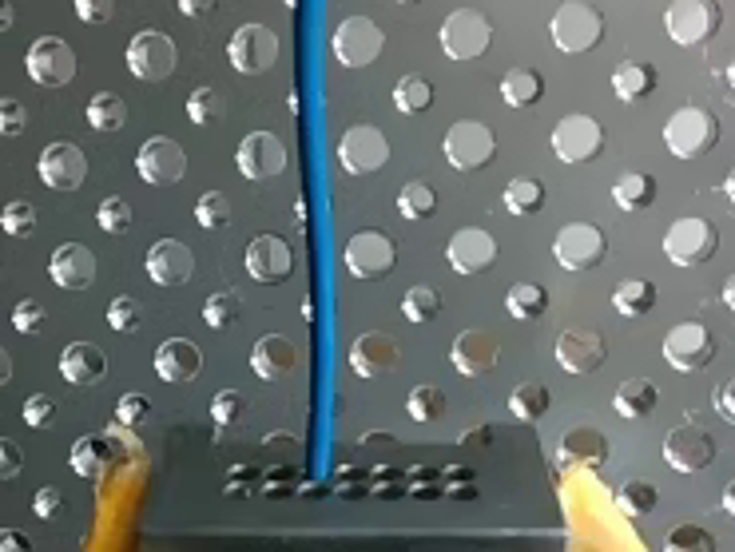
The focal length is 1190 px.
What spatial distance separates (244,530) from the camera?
4.70 inches

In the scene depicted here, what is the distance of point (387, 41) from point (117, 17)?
52mm

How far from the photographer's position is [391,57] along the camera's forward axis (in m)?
0.226

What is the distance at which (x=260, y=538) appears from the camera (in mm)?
119

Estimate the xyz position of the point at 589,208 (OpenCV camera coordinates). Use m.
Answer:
(0.042, -0.013, 0.227)

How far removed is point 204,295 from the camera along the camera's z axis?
23.7 centimetres

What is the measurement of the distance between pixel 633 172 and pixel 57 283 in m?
0.115

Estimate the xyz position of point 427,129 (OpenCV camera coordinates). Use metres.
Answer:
(0.011, -0.028, 0.228)

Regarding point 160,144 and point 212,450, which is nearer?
point 212,450

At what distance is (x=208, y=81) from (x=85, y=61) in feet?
0.080

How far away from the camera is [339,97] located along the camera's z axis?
22.8 cm

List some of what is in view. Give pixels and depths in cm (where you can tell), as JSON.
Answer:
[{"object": "dark connector block", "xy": [351, 526], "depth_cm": 11.9}, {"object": "blue cable", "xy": [319, 160]}]

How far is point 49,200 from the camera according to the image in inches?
9.35

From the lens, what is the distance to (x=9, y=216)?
24.0 cm

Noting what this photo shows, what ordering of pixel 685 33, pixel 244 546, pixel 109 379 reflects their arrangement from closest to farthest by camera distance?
pixel 244 546
pixel 685 33
pixel 109 379

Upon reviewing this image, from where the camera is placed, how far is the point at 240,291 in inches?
9.30

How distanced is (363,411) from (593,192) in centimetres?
6.2
